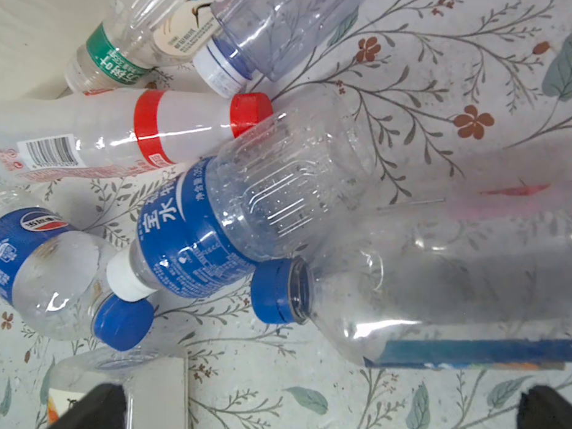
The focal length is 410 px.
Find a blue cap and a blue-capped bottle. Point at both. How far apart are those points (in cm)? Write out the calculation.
Blue cap: at (123, 324), depth ≈ 23.9 cm
Blue-capped bottle: at (12, 247), depth ≈ 25.4 cm
Offset across the image ≈ 8.5 cm
Depth offset = 25.4 − 23.9 = 1.5 cm
Total distance = √(offset across the image² + depth offset²) = √(8.5² + 1.5²) = 8.6 cm
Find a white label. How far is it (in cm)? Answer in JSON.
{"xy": [49, 152], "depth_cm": 25.7}
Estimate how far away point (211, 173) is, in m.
0.205
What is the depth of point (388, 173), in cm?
23.4
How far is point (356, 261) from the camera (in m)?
0.172
